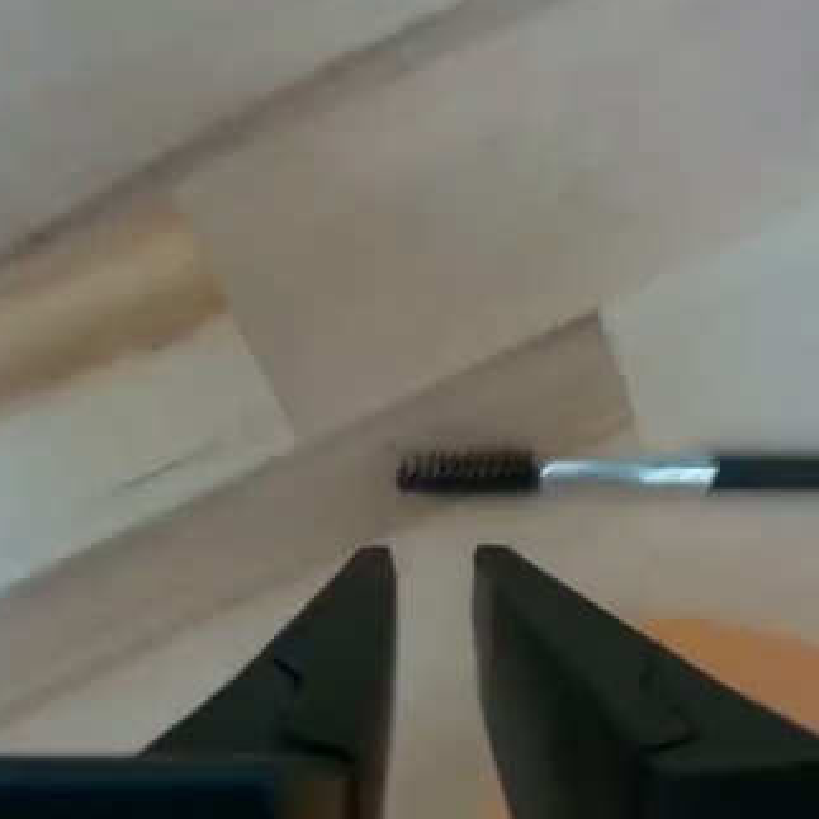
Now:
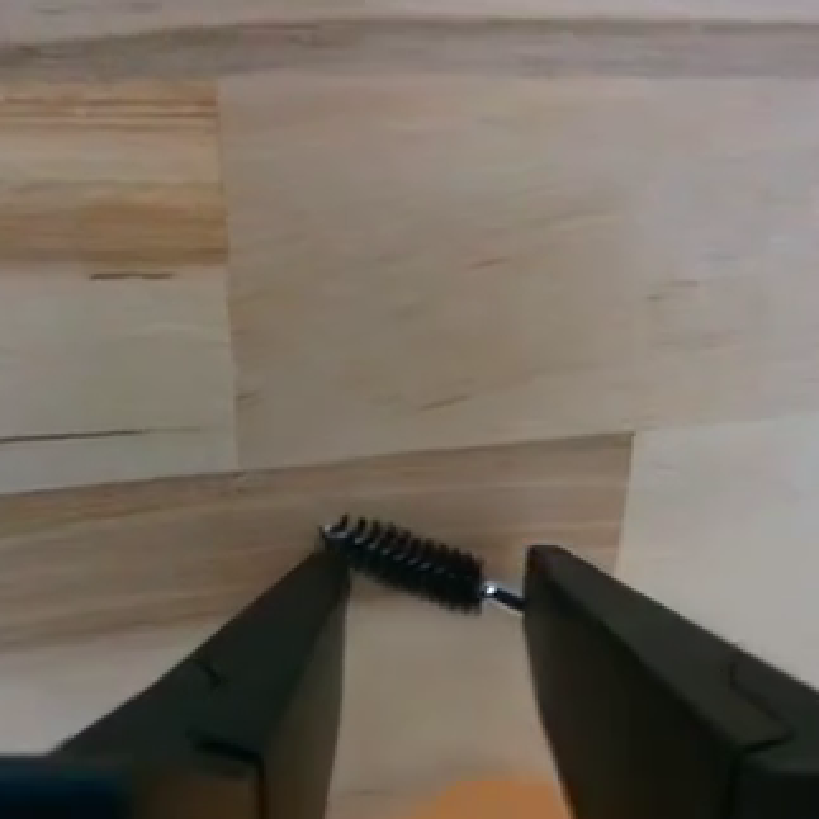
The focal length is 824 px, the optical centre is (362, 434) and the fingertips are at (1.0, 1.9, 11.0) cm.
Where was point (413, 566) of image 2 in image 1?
[471, 476]
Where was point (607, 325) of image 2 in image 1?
[534, 240]
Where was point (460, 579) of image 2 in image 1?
[515, 473]
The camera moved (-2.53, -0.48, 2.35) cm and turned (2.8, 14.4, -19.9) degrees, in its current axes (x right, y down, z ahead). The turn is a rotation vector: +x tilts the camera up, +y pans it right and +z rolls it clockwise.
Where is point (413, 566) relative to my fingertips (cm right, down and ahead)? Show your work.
Match in image 1: (471, 476)
Lens distortion: small
Without the rotation = (471, 476) rotated by (-2.8, -14.4, 19.9) degrees = (239, 515)
Shift in x = 239 - 413 = -174 px
Pixels from centre = 239 - 362 = -123 px
Depth = (focal length × move right - pixels from centre × move ahead) / shift = (824 × (-2.53) - (-123) × 2.35) / (-174) = (-2084.72 - (-289.05)) / (-174) = -1795.67 / (-174) = 10.3 cm
Right of the camera = (x - centre x) × depth / focal length = (413 - 362) × 10.3 / 824 = 0.6 cm
Down from the camera = (y - centre y) × depth / focal length = (566 - 434) × 10.3 / 824 = 1.7 cm
Offset = (right, down, depth) - fingertips = (0.6, 1.7, 10.3) - (1.0, 1.9, 11.0) = (-0.4, -0.2, -0.7) cm
Between the fingers? yes
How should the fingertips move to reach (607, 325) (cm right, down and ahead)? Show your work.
Match in image 1: (534, 240)
Lens distortion: small
Without the rotation = (534, 240) rotated by (-2.8, -14.4, 19.9) degrees = (374, 319)
Shift in x = 374 - 607 = -233 px
Pixels from centre = 374 - 362 = 12 px
Depth = (focal length × move right - pixels from centre × move ahead) / shift = (824 × (-2.53) - 12 × 2.35) / (-233) = (-2084.72 - 28.2) / (-233) = -2112.92 / (-233) = 9.1 cm
Right of the camera = (x - centre x) × depth / focal length = (607 - 362) × 9.1 / 824 = 2.7 cm
Down from the camera = (y - centre y) × depth / focal length = (325 - 434) × 9.1 / 824 = -1.2 cm
Offset = (right, down, depth) - fingertips = (2.7, -1.2, 9.1) - (1.0, 1.9, 11.0) = (1.7, -3.1, -1.9) cm
Between the fingers? no
